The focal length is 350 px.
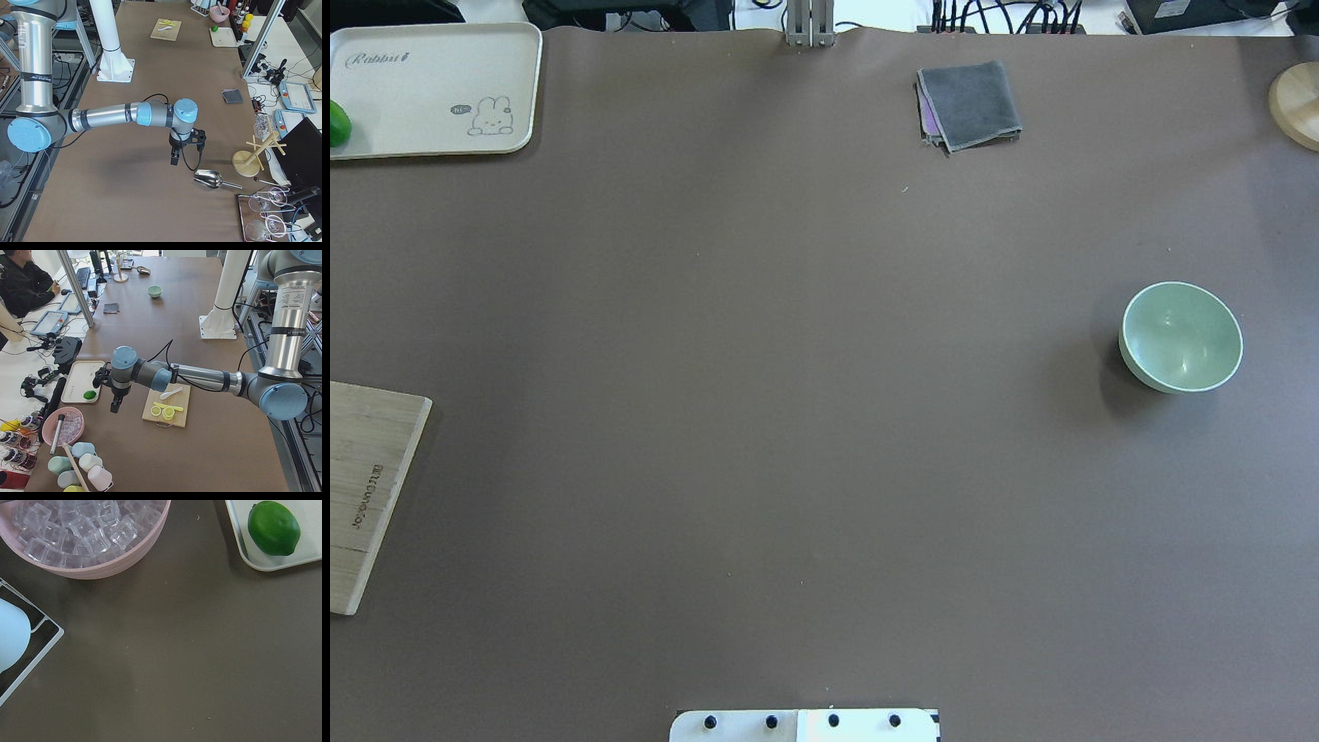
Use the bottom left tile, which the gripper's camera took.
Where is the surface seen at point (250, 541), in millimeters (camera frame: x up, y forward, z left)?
(98, 445, -112)

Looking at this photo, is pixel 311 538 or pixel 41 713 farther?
pixel 311 538

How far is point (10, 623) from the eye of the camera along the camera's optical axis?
32.6cm

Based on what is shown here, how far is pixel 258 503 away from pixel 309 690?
22.4 cm

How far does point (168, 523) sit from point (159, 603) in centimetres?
11.1

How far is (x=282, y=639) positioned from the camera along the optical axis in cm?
41.2

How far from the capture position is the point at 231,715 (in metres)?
0.394

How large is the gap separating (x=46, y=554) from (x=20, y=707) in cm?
18.4

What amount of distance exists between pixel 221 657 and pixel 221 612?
0.182 feet

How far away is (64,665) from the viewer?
425mm

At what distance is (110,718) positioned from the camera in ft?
1.326

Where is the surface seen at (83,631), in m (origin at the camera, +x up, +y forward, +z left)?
(-0.013, 0.435, 0.096)

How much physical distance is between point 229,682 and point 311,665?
0.096m

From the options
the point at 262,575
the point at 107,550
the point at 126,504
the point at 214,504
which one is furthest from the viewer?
the point at 214,504

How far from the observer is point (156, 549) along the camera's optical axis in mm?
456

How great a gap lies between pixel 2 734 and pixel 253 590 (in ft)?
1.138

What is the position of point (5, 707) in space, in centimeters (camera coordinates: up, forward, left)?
(-10.4, 41.8, 18.7)

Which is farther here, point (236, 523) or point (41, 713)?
point (236, 523)

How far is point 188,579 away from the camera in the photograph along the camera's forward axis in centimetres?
44.1

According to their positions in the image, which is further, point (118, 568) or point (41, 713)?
point (41, 713)

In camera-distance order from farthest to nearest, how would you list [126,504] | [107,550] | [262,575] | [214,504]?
[214,504], [262,575], [126,504], [107,550]

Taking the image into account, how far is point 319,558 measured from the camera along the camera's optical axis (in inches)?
16.84

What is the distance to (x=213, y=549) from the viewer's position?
0.449m
